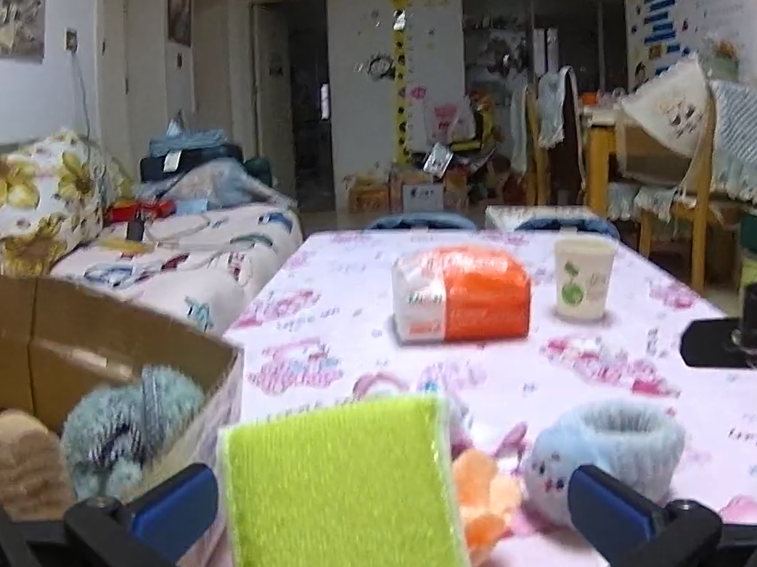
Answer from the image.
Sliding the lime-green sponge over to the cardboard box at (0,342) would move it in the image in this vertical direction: up.
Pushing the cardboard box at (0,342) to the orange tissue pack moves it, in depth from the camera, farther
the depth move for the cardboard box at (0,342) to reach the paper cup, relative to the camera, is farther
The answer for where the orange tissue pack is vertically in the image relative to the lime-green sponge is up.
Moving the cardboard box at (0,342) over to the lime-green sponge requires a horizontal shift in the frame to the right.
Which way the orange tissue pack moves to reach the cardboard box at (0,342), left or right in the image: left.
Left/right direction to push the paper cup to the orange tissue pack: left.
